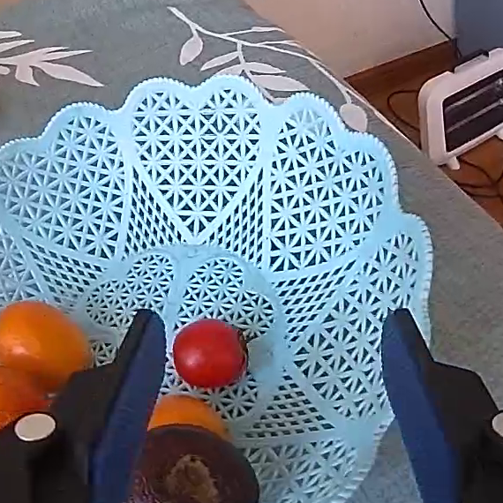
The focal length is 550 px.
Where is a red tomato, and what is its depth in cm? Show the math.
Pixel: (208, 351)
Edges: (209, 319), (209, 387)
Span in pixels = 387 - 319 = 68 px
True span ~ 2.5 cm
Distance = focal length * true span / span in pixels = 550 * 2.5 / 68 = 20.2 cm
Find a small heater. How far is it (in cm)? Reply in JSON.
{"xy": [468, 104], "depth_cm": 124.1}
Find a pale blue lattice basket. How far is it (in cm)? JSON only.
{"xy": [208, 200], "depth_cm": 25.5}
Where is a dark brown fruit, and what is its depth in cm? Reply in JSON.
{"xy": [193, 487], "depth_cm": 13.1}
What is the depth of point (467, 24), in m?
1.490
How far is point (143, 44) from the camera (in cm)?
42.0
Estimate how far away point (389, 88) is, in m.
1.579
